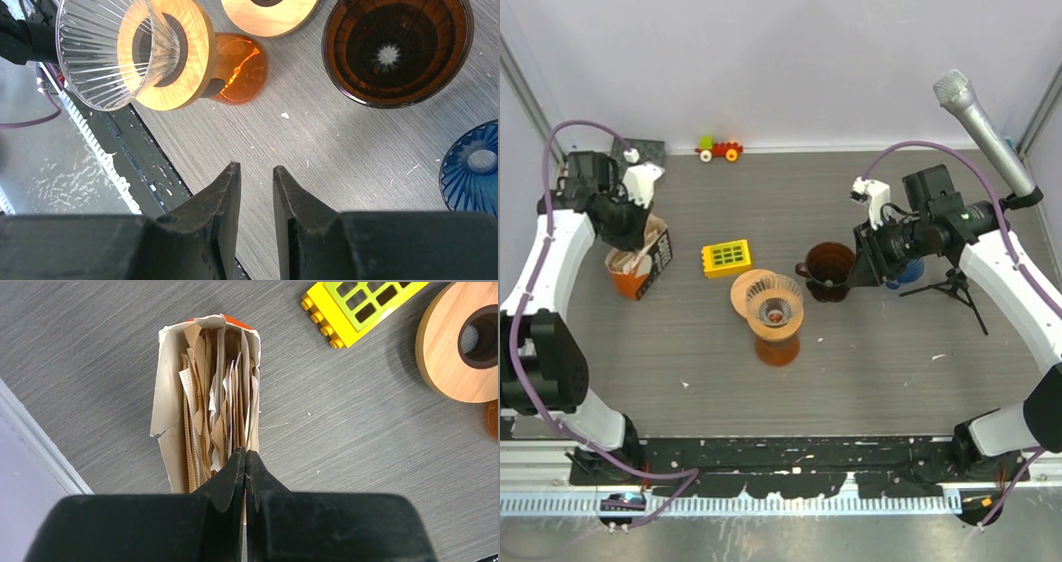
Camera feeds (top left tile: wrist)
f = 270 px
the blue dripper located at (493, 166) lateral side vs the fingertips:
right
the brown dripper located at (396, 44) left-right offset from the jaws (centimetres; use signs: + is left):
-14.1
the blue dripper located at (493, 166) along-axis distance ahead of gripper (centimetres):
5.9
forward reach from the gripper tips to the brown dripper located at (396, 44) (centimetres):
16.5
